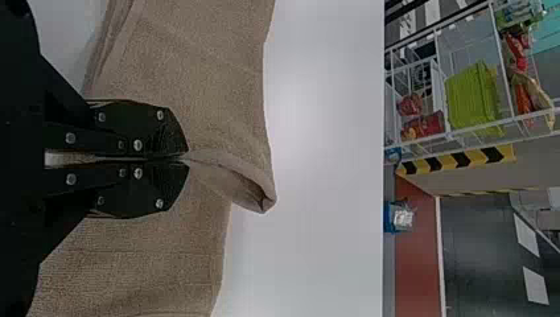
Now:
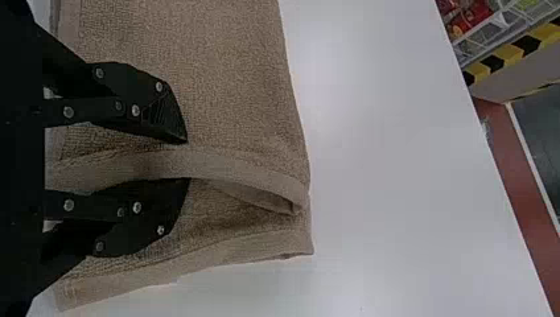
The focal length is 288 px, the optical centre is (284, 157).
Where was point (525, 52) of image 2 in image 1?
[458, 164]
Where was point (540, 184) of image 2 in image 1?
[441, 274]
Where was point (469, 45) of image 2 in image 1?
[417, 148]
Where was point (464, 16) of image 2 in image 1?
[420, 123]
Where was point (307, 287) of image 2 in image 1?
out of view
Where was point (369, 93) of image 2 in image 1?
[299, 234]
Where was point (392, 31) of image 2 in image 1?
[339, 175]
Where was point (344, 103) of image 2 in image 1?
[275, 244]
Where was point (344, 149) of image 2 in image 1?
[261, 287]
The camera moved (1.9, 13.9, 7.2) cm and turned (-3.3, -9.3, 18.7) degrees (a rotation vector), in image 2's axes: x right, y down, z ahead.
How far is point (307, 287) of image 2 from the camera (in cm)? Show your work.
Same point in image 1: out of view, so can't triangulate
Estimated depth: about 21.7 cm
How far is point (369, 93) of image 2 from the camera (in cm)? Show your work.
Same point in image 1: (299, 234)
Lens distortion: small
Without the rotation = (299, 234) rotated by (3.3, 9.3, -18.7) degrees = (367, 202)
Parallax in y = 202 - 93 = 109 px
Pixels from centre = 202 - 157 = 45 px
Depth = (focal length * move down - pixels from centre * move ahead) / parallax = (288 * 13.9 - 45 * 7.2) / 109 = (4003.2 - 324) / 109 = 3679.2 / 109 = 33.8 cm
